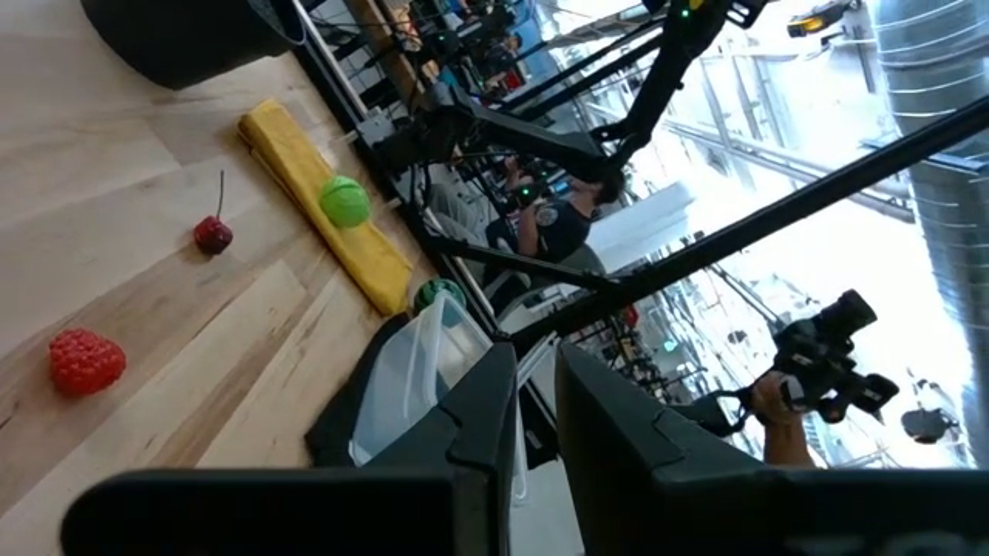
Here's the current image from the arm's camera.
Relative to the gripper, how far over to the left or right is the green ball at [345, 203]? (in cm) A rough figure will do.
left 16
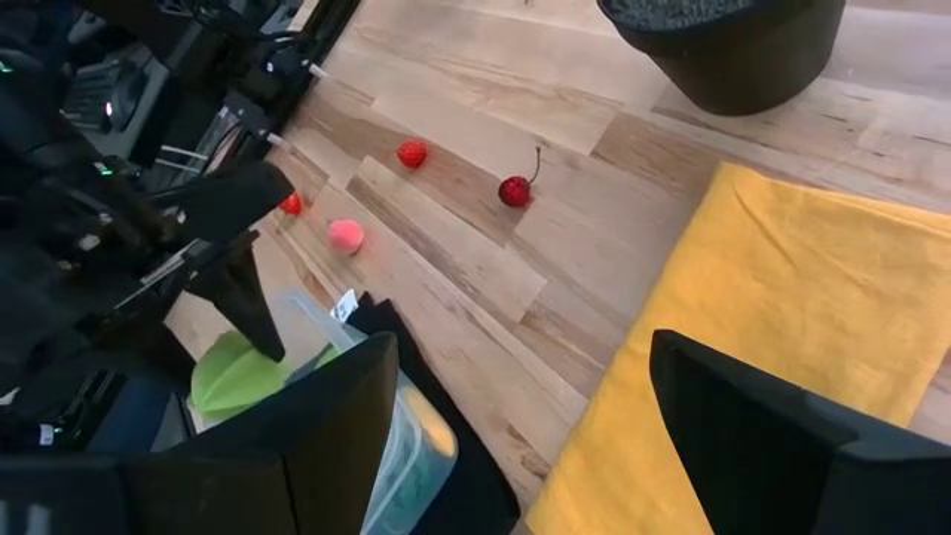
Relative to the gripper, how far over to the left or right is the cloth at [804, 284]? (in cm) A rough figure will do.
right 14
